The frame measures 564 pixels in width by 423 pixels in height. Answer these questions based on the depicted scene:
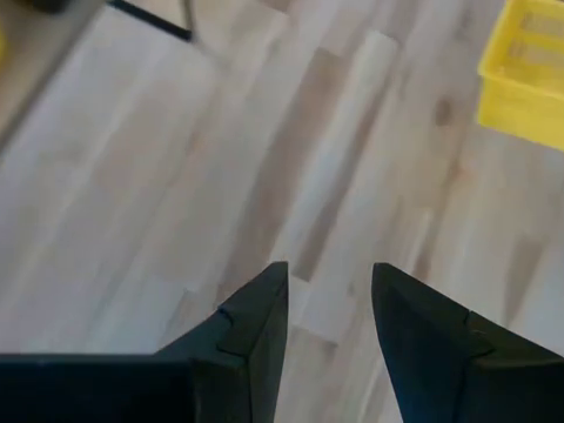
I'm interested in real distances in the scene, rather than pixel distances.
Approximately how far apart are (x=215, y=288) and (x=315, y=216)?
114mm

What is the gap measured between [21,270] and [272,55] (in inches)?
12.05

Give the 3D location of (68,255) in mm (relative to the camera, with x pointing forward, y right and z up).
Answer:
(336, -183, -38)

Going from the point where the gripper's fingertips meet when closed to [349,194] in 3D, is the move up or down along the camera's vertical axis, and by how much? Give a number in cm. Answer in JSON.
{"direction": "up", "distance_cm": 3.7}

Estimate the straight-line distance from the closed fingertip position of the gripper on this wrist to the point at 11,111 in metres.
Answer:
0.199

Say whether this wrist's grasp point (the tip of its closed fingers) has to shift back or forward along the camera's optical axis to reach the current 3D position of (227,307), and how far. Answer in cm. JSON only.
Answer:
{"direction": "back", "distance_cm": 3.3}

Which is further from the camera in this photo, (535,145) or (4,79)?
(535,145)

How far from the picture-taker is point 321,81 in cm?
39.9

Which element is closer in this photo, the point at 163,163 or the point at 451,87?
the point at 163,163

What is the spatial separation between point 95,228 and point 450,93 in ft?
1.269

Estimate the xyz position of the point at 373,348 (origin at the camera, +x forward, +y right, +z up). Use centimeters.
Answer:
(34.5, 8.4, -12.6)

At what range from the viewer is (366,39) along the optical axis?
0.416m

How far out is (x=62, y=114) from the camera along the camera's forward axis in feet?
1.190

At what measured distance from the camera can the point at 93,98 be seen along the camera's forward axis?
14.55 inches

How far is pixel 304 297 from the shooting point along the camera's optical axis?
349 mm

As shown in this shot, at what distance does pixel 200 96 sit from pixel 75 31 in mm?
163

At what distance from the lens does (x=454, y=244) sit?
37.5cm

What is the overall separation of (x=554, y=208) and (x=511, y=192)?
0.052m

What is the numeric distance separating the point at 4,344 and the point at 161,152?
0.203 m

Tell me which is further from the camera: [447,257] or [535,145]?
[535,145]

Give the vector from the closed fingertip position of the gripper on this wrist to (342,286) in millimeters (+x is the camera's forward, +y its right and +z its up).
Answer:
(246, 41, -50)

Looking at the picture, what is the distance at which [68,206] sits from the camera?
0.345 m

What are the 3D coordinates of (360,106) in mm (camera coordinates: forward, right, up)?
(397, 83, 111)

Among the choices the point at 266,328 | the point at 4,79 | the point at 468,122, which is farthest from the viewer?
the point at 468,122

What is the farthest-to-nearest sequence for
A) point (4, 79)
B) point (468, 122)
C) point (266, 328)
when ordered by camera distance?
1. point (468, 122)
2. point (4, 79)
3. point (266, 328)

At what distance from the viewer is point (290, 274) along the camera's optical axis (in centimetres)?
35.2

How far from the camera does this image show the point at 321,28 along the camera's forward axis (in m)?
0.413
